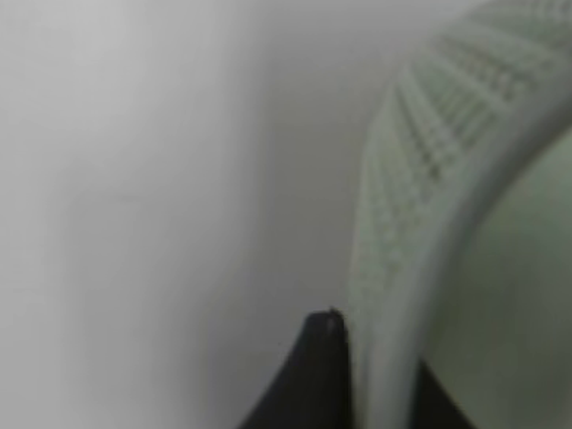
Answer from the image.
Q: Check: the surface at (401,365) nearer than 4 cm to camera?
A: nope
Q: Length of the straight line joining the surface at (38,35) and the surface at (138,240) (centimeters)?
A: 5.9 cm
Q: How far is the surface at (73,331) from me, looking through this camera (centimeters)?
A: 21.2 cm
